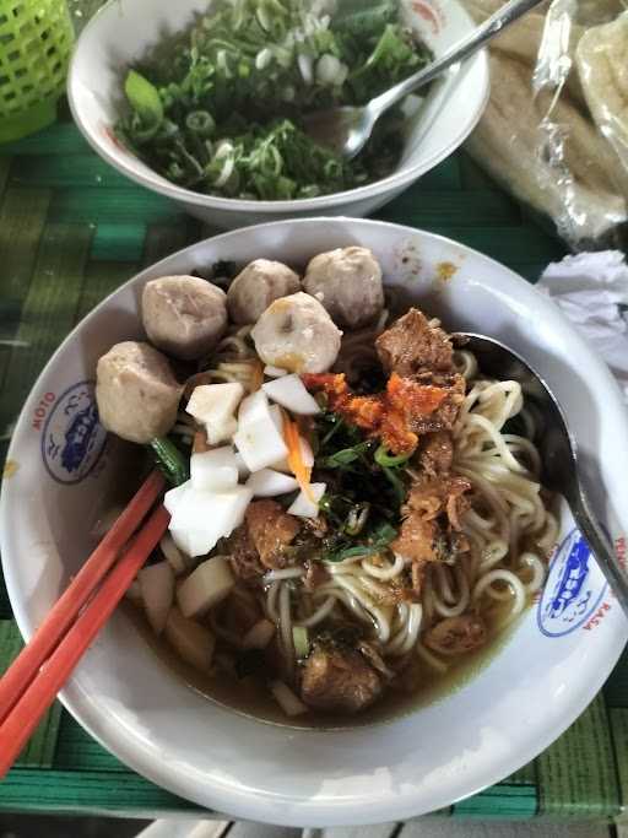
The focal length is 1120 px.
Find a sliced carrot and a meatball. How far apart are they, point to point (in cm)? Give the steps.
Sliced carrot: pixel (297, 457), depth ≈ 32.7 cm
Meatball: pixel (136, 392), depth ≈ 32.7 cm
Offset across the image ≈ 5.1 cm
Depth offset = 32.7 − 32.7 = 0.0 cm
Total distance = √(offset across the image² + depth offset²) = √(5.1² + 0.0²) = 5.1 cm
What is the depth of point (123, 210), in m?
0.428
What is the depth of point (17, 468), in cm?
31.7
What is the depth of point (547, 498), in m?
0.349
